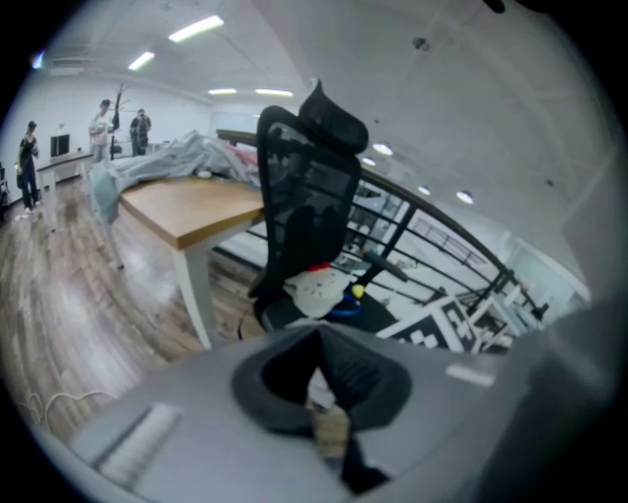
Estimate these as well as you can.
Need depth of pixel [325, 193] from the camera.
About 50.1 cm from the camera.
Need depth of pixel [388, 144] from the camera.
About 319.4 cm from the camera.
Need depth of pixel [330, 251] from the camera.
About 67.0 cm from the camera.
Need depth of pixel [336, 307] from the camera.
About 57.5 cm from the camera.
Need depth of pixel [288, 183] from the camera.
About 37.3 cm from the camera.
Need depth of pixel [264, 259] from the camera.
About 124.5 cm from the camera.
